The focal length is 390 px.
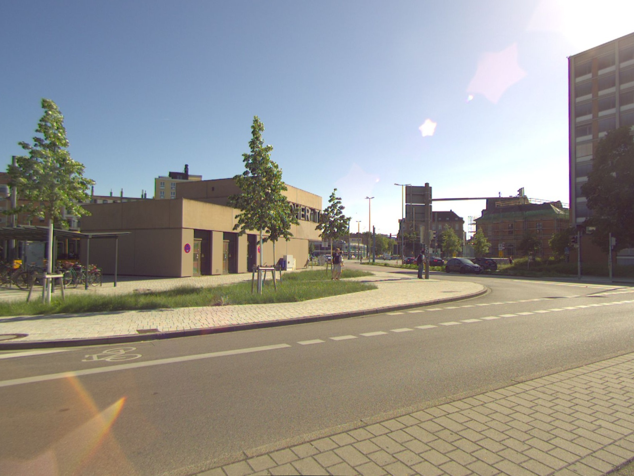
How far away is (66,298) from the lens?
10.9 meters

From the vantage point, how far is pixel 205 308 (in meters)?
9.90

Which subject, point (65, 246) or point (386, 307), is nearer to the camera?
point (386, 307)

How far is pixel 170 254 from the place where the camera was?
23152mm

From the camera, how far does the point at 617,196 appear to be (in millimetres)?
43665

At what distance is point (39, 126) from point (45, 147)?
1.89 feet

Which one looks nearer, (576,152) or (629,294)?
(629,294)

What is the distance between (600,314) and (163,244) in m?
21.3

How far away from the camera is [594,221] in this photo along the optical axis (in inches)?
1652

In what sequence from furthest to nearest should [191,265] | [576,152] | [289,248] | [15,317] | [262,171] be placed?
1. [576,152]
2. [289,248]
3. [191,265]
4. [262,171]
5. [15,317]

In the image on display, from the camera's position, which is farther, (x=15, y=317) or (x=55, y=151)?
(x=55, y=151)

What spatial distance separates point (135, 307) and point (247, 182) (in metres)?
5.57

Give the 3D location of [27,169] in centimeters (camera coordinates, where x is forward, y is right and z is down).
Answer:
(1102, -836, -189)

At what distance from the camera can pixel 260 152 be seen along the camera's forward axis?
45.4ft

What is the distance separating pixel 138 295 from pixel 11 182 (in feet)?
15.8

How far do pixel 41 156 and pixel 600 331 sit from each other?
14.3 metres

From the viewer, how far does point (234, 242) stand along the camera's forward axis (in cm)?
2833

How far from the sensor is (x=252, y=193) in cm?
1316

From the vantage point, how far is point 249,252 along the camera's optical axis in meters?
30.7

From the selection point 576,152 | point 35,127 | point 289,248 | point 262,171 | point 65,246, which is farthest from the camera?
point 576,152

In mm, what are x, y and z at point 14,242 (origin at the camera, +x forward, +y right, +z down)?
(23166, -18412, 257)

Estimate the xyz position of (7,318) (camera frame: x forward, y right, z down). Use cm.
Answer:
(855, -695, 174)

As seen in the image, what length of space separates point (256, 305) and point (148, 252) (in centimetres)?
1612
